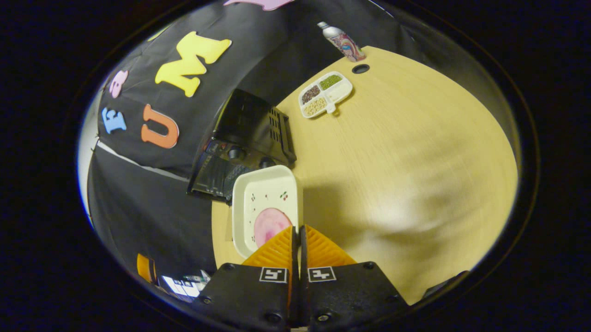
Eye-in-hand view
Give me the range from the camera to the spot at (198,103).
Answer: Roughly 51.1 cm.
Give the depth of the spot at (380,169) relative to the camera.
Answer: Roughly 19.7 cm.
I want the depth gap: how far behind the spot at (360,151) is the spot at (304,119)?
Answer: Roughly 13.6 cm.
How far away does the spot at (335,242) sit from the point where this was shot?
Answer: Roughly 20.7 cm.
